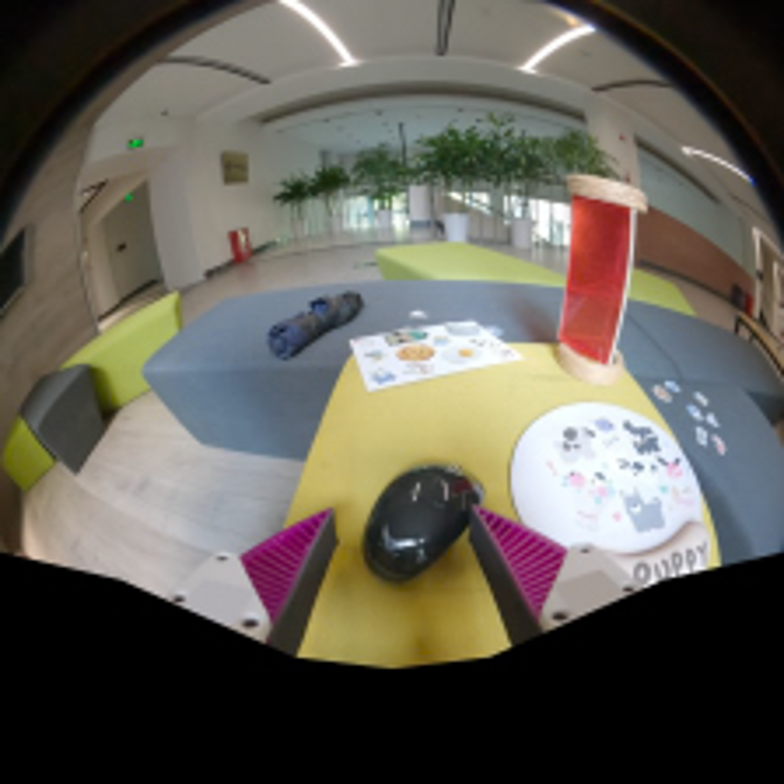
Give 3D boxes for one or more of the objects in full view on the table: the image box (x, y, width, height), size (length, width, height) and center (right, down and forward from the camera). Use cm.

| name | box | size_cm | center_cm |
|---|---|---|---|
| black computer mouse | [364, 466, 119, 115] | [8.6, 5.3, 4.2] | [1.8, 8.9, 19.0] |

